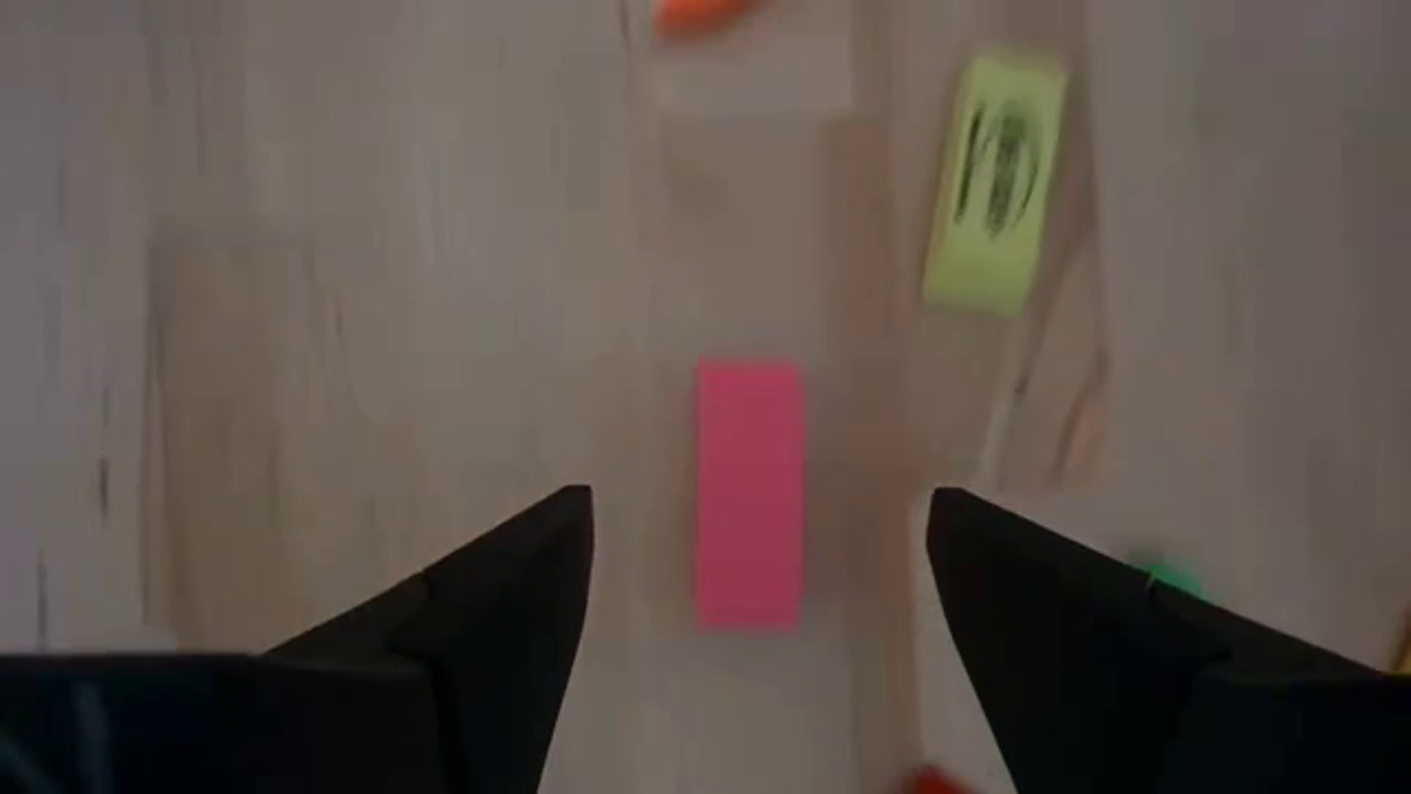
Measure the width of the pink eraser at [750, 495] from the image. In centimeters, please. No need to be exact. around 2 centimeters
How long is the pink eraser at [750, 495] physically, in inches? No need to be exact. around 2 inches
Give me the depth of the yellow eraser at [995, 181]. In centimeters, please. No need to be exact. around 14 centimeters
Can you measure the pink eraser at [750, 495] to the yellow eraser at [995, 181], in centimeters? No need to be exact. around 8 centimeters
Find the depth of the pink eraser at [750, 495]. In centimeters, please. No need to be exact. around 14 centimeters
